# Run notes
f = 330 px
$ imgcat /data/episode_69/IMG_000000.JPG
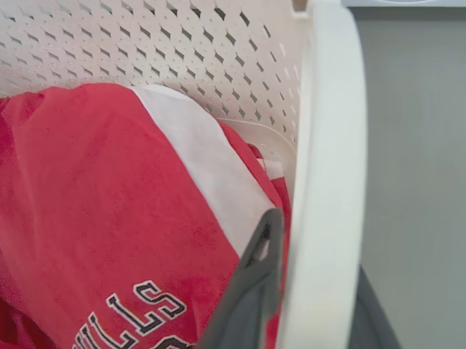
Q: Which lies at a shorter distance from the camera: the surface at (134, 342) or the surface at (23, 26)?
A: the surface at (134, 342)
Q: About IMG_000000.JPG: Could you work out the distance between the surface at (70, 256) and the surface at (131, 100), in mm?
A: 78 millimetres
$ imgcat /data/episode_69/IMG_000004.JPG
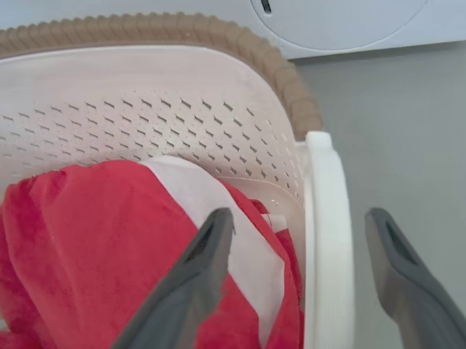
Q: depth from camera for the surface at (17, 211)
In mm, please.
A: 225 millimetres
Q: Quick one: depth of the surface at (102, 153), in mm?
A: 221 millimetres
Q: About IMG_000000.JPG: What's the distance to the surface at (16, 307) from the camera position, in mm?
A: 192 millimetres
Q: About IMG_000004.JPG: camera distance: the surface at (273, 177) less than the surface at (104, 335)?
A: nope
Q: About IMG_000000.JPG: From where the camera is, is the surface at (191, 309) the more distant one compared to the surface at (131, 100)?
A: nope
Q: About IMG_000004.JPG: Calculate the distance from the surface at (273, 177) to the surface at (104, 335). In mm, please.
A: 119 millimetres
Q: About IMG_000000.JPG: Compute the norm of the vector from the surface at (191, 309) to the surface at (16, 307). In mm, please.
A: 104 millimetres
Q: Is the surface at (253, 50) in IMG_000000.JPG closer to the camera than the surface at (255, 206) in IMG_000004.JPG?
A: yep
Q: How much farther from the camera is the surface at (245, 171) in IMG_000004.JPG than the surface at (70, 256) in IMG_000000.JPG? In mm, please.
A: 52 millimetres
